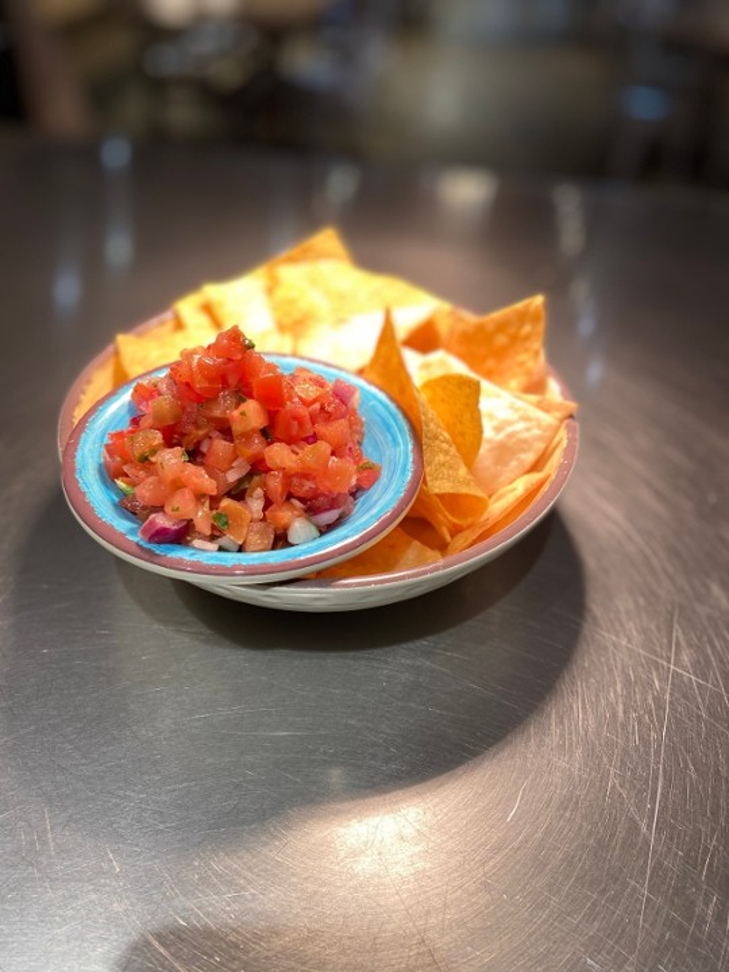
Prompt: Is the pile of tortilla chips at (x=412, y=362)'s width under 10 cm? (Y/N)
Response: N

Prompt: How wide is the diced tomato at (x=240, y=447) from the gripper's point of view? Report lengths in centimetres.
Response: 10.1

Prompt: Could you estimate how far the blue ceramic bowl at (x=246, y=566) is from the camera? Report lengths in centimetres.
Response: 49.1

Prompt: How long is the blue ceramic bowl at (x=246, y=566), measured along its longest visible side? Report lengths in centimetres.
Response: 13.1

